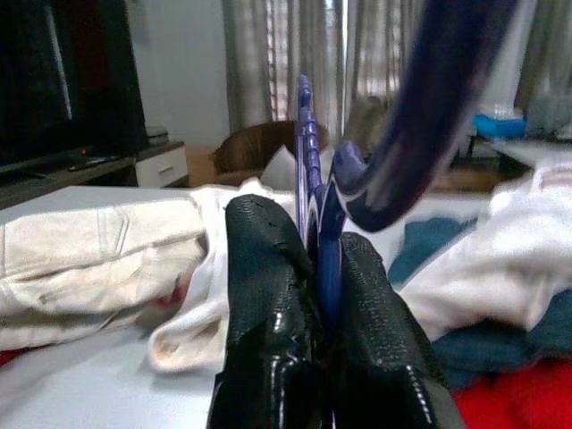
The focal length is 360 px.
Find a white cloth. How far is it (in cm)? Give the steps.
Location: (503, 272)
Edge pixels: (477, 228), (549, 299)
Apparent size = sqrt((549 - 477)**2 + (299 - 228)**2) = 101 px
True size ~ 8.5 cm
Depth = focal length * true size / apparent size = 360 * 8.5 / 101 = 30.3 cm
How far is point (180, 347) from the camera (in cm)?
31.9
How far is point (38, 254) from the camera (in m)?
0.392
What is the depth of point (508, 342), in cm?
27.3
